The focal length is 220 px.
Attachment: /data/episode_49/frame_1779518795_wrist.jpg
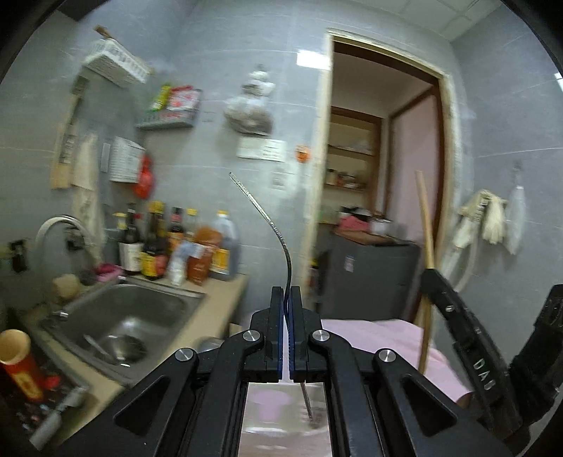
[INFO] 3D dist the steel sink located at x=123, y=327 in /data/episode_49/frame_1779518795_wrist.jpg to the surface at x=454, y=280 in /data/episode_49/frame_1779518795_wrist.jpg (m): 1.467
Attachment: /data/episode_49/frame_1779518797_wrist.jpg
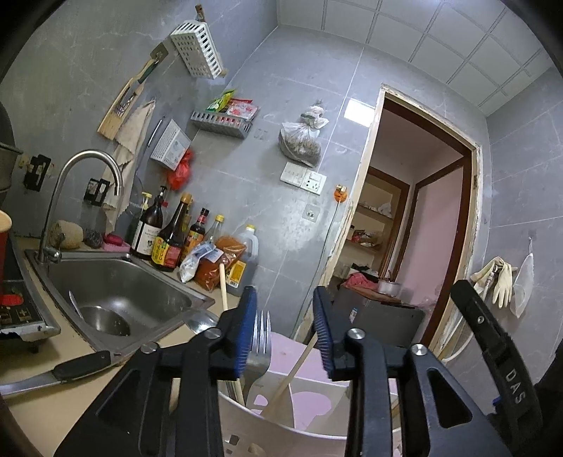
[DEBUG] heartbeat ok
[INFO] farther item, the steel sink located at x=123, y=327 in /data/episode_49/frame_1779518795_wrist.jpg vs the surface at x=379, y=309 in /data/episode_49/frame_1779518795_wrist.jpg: surface at x=379, y=309 in /data/episode_49/frame_1779518795_wrist.jpg
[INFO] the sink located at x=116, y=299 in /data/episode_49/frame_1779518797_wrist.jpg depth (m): 0.490
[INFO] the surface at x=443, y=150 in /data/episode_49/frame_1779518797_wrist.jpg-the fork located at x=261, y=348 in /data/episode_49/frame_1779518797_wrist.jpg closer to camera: fork located at x=261, y=348 in /data/episode_49/frame_1779518797_wrist.jpg
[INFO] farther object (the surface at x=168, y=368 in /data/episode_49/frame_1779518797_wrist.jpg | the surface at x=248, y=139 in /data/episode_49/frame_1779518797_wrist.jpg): surface at x=248, y=139 in /data/episode_49/frame_1779518797_wrist.jpg
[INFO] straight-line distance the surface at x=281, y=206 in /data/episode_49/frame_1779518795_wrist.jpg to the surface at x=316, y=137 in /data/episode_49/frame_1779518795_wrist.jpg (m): 0.310
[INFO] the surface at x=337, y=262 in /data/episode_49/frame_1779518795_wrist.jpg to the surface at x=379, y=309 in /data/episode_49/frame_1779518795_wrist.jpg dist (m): 0.457
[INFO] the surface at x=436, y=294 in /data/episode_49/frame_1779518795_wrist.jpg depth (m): 0.123
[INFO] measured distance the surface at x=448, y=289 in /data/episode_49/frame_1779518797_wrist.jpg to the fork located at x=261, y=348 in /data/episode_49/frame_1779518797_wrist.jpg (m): 1.150
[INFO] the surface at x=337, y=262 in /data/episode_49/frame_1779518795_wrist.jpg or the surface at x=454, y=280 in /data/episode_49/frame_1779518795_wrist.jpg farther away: surface at x=337, y=262 in /data/episode_49/frame_1779518795_wrist.jpg
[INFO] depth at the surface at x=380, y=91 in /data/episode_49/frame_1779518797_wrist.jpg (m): 0.874
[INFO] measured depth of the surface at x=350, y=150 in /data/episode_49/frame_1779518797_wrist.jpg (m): 0.849
